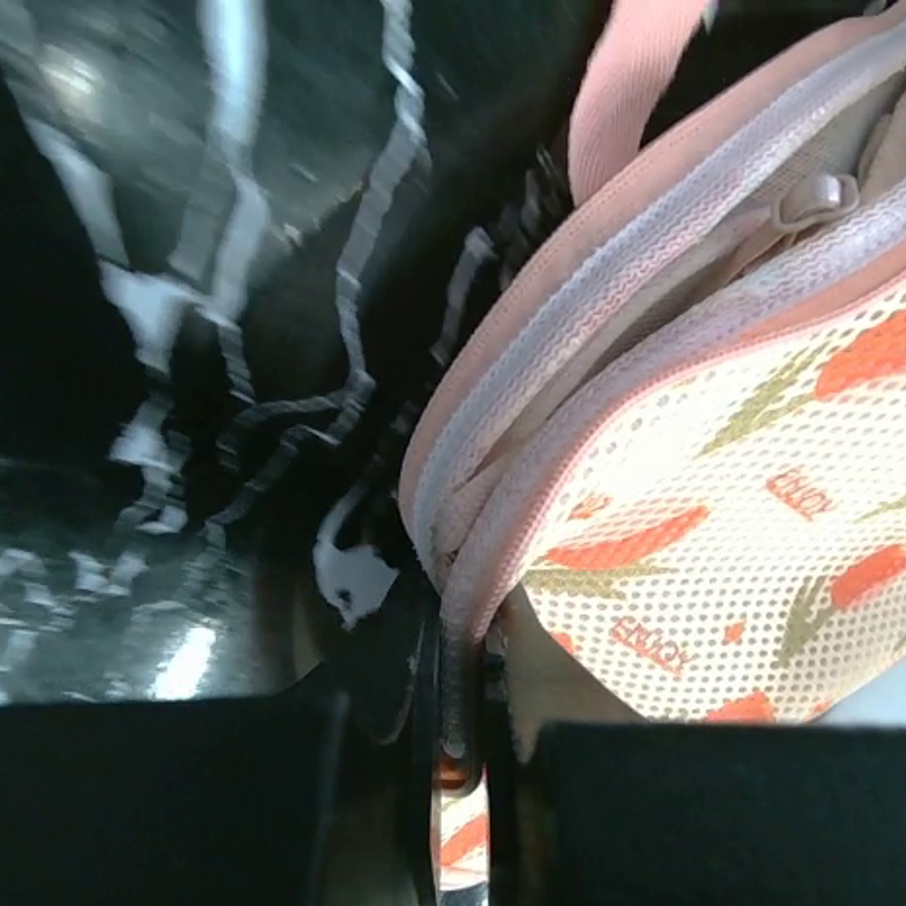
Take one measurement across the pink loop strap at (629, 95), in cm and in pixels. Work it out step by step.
Real span ≈ 1.2 cm
Edges: (586, 74), (654, 108)
Span in the image = √((654 − 586)² + (108 − 74)²) = 76 px
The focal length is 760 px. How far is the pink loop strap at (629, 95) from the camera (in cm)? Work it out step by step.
Distance from the camera = focal length × real span / span in the image = 760 × 1.2 / 76 = 12.0 cm
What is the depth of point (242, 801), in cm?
3.2
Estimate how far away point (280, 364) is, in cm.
11.1
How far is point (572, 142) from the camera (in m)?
0.119
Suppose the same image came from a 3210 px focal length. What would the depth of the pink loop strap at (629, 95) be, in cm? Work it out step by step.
Distance from the camera = focal length × real span / span in the image = 3210 × 1.2 / 76 = 50.7 cm
